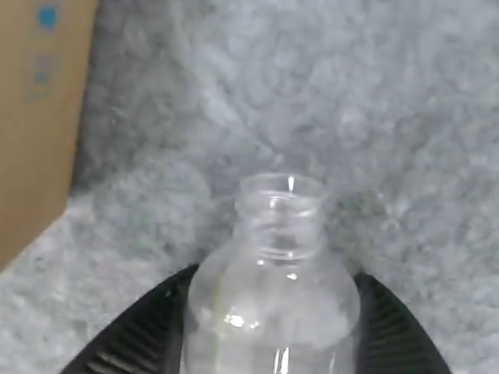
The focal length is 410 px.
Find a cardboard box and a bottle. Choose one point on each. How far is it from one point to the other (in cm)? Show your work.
Cardboard box: pixel (18, 47), depth ~ 7.9 cm
Bottle: pixel (273, 307), depth ~ 11.4 cm
Difference across the image ~ 7.6 cm
Depth difference = 11.4 - 7.9 = 3.5 cm
Distance = sqrt(difference across the image**2 + depth difference**2) = sqrt(7.6**2 + 3.5**2) = 8.4 cm
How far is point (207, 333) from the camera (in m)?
0.117
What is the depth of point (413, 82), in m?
0.111
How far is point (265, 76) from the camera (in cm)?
11.1
